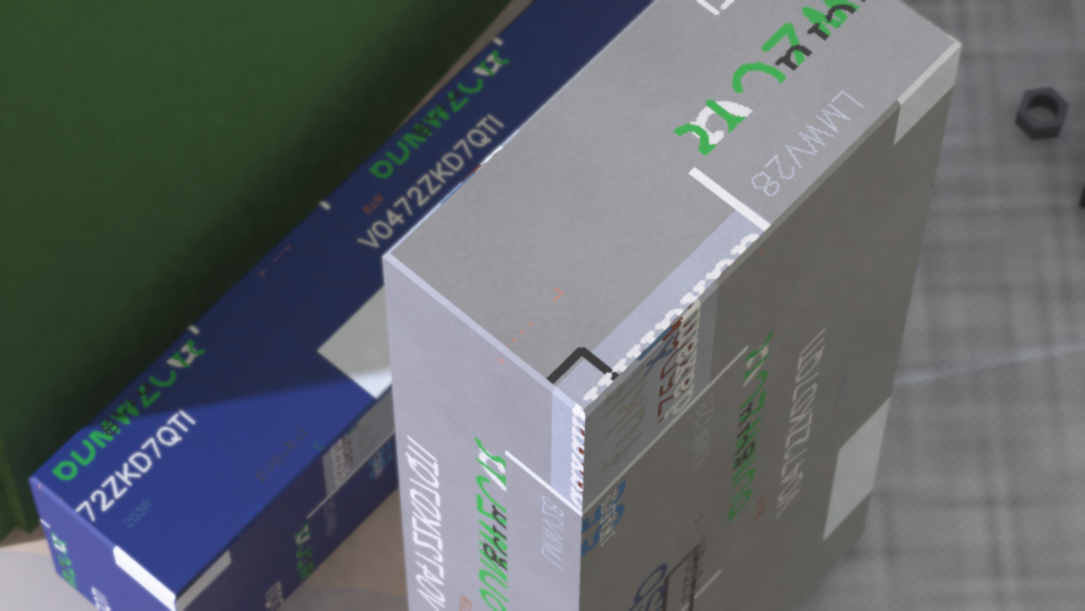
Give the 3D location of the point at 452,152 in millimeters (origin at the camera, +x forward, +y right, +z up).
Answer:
(667, -17, 30)

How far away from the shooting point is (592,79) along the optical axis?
51.6 centimetres

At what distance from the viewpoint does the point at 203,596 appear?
632 millimetres

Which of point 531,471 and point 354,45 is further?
point 354,45

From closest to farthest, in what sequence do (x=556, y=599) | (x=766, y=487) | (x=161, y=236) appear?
1. (x=556, y=599)
2. (x=766, y=487)
3. (x=161, y=236)

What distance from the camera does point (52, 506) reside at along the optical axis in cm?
63.6

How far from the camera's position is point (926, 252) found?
709 millimetres

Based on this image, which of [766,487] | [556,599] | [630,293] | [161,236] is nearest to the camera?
[630,293]

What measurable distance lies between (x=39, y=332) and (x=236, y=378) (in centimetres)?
3.9

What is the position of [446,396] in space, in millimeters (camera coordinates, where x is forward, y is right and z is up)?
(524, -15, -14)

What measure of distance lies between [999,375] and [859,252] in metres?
0.155

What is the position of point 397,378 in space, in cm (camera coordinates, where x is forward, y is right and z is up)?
(53.4, -2.3, -1.1)

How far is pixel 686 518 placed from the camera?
56.5 cm

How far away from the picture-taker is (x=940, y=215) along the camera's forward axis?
0.713m

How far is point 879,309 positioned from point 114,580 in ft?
0.520

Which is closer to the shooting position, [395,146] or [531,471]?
[531,471]

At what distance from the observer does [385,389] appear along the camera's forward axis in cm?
64.2

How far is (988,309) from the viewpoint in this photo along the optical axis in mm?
702

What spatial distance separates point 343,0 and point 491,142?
1.56 inches

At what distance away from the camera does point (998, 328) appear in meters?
0.700

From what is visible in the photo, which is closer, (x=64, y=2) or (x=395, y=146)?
(x=64, y=2)

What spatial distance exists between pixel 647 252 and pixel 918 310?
0.210 metres

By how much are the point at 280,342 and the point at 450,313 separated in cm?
15.2
